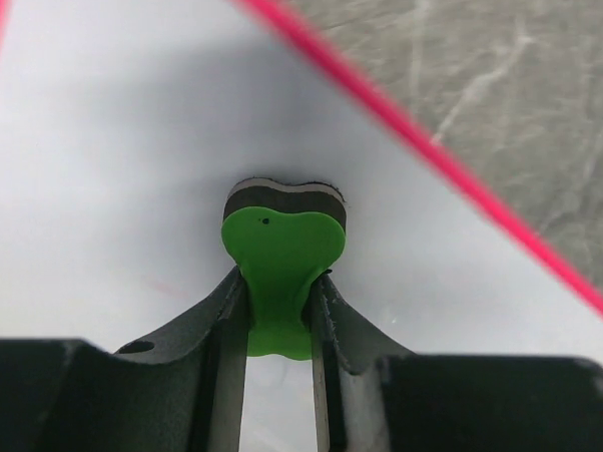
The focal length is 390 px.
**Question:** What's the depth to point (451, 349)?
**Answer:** Its depth is about 16.8 cm.

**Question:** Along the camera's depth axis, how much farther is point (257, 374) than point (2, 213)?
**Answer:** Around 5.5 cm, I think.

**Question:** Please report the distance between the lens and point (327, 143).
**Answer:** 12.6 cm or so.

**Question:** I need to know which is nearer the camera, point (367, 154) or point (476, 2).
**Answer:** Point (367, 154) is the nearer one.

